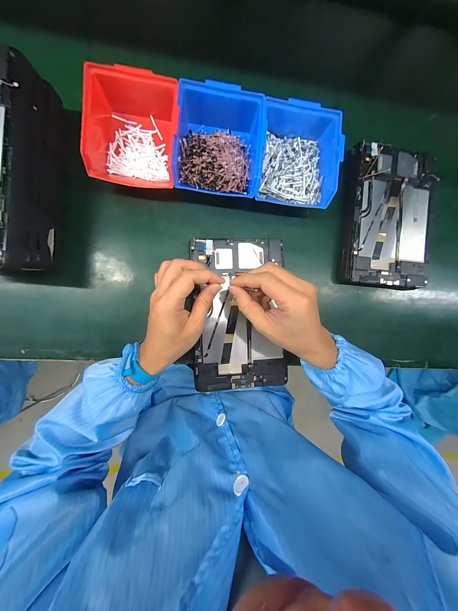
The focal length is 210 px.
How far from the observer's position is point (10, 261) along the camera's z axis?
0.237 m

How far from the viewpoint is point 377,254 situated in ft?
1.193

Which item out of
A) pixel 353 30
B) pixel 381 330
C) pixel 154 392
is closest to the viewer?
pixel 381 330

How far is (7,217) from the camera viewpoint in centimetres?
22.8

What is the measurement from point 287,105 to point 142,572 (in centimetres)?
55.0

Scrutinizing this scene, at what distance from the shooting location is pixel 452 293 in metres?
0.411

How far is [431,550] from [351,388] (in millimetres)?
139

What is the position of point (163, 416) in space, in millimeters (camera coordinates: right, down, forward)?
(-125, 212, 395)

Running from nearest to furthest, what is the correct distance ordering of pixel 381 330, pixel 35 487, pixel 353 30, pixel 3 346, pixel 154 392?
pixel 35 487, pixel 3 346, pixel 381 330, pixel 154 392, pixel 353 30

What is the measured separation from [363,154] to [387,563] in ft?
1.707

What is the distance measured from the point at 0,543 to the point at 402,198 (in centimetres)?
70.3

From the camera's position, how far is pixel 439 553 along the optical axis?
0.550 feet

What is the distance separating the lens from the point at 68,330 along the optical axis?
1.065 feet

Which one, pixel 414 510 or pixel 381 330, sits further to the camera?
pixel 381 330

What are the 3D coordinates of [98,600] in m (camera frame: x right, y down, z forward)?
(-0.099, 0.222, 0.156)

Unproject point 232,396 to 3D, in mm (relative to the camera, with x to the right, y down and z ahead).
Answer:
(7, 171, 389)

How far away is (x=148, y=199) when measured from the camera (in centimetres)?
34.3

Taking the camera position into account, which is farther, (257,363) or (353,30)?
(353,30)

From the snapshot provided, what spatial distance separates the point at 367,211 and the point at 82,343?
521 millimetres

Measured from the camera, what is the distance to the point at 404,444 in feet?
0.926

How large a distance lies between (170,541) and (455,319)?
58.6cm

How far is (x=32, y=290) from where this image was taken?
1.035 ft

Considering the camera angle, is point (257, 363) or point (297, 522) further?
point (257, 363)
